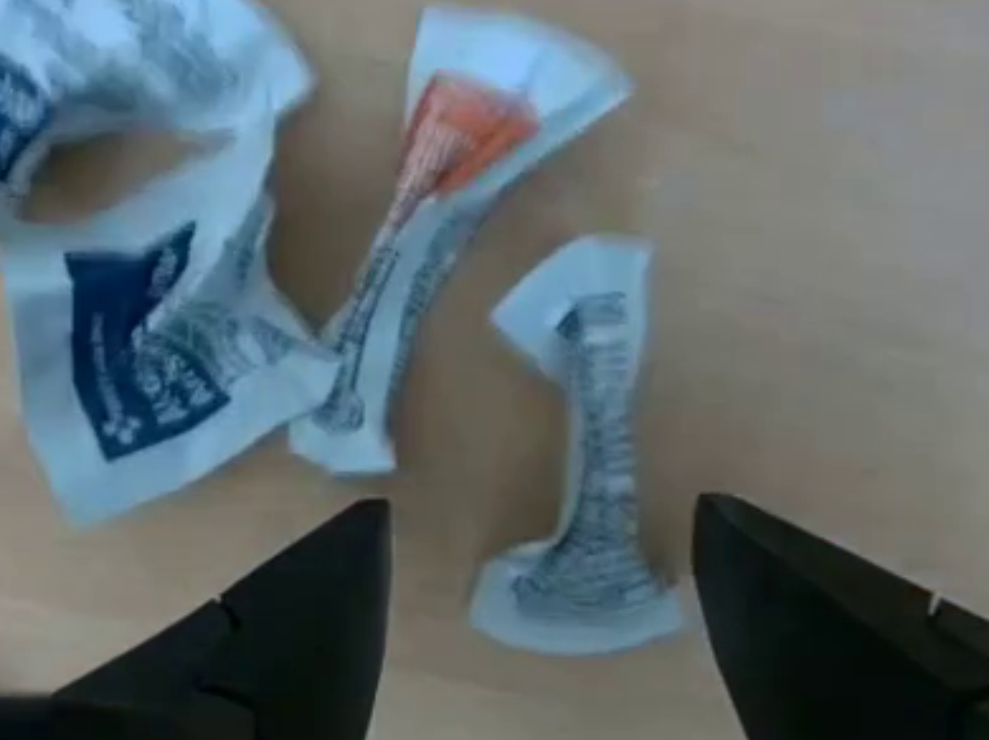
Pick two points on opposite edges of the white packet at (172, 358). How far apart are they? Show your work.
Actual size: about 3.7 cm
Endpoints: (127, 199), (205, 474)
Apparent size = sqrt((205 - 127)^2 + (474 - 199)^2) = 286 px
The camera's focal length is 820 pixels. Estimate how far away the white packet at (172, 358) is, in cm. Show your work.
Depth = focal length * actual size / apparent size = 820 * 3.7 / 286 = 10.6 cm
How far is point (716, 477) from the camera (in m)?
0.115
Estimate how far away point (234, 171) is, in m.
0.102
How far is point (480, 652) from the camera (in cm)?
12.4
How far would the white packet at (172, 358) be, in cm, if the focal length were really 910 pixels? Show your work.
Depth = focal length * actual size / apparent size = 910 * 3.7 / 286 = 11.8 cm
